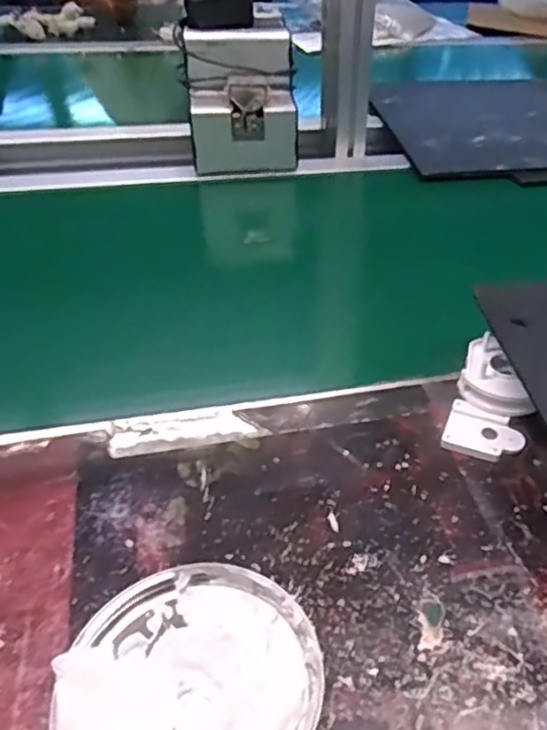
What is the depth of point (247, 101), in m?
0.74
